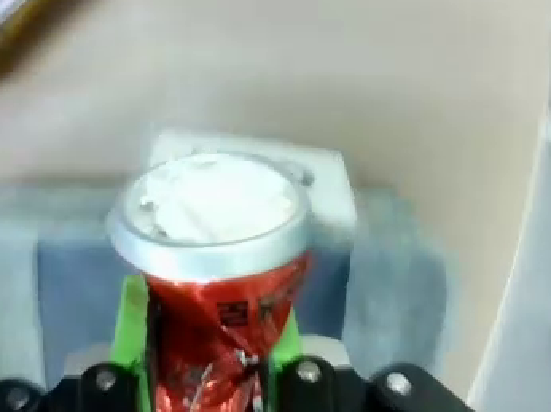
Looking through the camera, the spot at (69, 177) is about 34.1 centimetres away.
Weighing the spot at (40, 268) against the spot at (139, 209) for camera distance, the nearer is the spot at (139, 209).
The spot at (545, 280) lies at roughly 138.8 centimetres from the camera.
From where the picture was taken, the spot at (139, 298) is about 12.3 centimetres away.
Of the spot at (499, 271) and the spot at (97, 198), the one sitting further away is the spot at (499, 271).
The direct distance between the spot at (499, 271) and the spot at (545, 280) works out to 115.4 centimetres.
